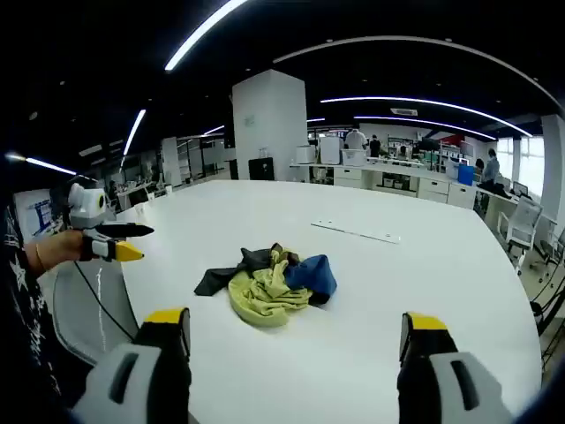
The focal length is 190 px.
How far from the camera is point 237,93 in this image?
2.688 meters

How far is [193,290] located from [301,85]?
382.5 centimetres

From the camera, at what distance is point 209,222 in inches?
27.78

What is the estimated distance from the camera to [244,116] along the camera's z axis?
2790 millimetres

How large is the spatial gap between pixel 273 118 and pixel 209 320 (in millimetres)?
3039

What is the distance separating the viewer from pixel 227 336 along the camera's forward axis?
0.241 m

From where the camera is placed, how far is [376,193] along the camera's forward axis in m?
0.984

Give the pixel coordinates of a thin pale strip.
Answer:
(356, 232)

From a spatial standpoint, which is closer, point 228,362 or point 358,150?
point 228,362

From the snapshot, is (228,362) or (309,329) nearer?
(228,362)

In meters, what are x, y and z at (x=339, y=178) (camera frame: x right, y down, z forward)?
(0.628, -0.633, 2.344)

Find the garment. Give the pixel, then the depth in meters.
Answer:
(272, 283), 0.293 meters

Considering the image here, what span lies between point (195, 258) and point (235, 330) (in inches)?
10.97

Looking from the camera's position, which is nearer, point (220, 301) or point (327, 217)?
point (220, 301)

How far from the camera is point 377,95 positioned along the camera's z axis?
3435mm

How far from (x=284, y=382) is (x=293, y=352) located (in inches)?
1.96

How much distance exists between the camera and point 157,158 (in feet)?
14.825

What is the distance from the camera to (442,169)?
3.740 meters

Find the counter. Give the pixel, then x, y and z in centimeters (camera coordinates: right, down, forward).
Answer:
(424, 265), at (32.0, 9.3, 36.1)

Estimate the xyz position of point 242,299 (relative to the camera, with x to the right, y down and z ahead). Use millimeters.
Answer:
(-87, 127, 304)
